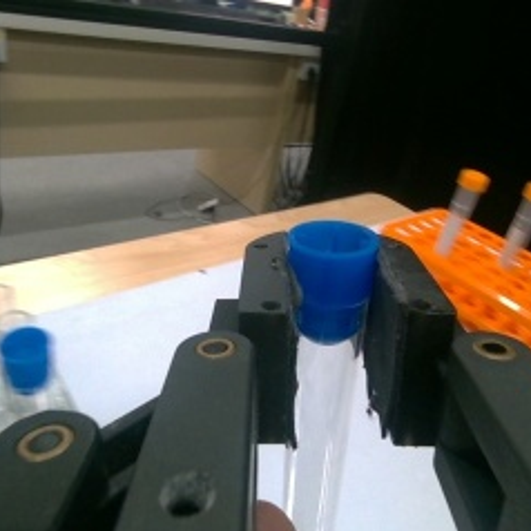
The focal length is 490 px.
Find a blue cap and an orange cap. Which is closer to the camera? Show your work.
Blue cap: pixel (331, 315), depth: about 10.1 cm
Orange cap: pixel (474, 179), depth: about 41.1 cm
Comparison: 10.1 < 41.1
Closer: blue cap
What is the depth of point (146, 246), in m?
0.50
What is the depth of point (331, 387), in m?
0.11
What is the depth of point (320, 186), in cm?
161.3
